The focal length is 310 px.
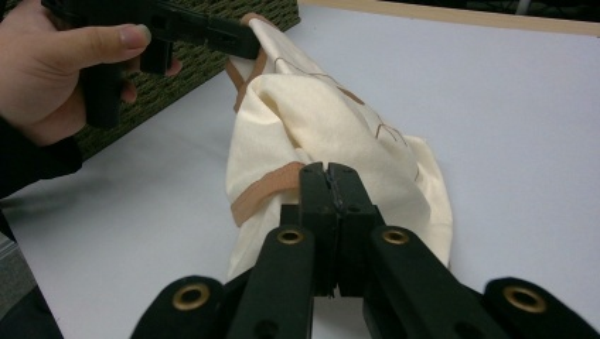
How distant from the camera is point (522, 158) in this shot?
9.07 inches

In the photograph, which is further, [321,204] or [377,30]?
[377,30]

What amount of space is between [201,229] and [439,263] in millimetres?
204

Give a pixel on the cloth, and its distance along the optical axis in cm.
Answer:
(333,120), 15.0 cm

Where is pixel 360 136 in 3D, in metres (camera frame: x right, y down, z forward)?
(0.030, -0.016, 0.153)

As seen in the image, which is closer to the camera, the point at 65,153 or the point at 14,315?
the point at 65,153

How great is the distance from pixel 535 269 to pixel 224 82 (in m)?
0.35

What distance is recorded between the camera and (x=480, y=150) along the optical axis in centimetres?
24.3

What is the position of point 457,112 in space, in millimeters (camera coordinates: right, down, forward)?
(143, -51, 276)

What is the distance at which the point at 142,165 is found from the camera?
0.30 metres

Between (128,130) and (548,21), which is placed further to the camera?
(548,21)

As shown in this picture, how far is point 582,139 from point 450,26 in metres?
0.22

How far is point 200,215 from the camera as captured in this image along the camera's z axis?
0.804 feet

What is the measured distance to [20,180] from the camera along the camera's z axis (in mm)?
233

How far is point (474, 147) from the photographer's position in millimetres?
245

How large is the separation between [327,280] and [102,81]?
0.23 meters

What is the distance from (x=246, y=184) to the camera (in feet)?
0.46

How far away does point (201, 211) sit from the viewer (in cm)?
24.8
